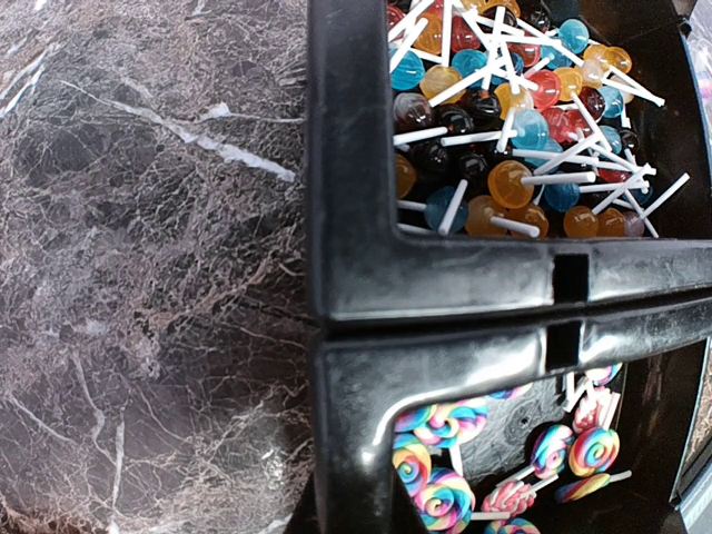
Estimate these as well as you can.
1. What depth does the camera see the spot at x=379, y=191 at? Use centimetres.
About 4.8 centimetres.
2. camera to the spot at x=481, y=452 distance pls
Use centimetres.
About 13.2 centimetres.
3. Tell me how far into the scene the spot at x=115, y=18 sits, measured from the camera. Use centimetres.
About 12.6 centimetres.
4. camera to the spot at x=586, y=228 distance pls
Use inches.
About 4.5 inches.
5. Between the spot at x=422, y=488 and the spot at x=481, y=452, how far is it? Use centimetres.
About 3.1 centimetres.
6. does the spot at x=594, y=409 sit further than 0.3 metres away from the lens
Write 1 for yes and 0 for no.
0
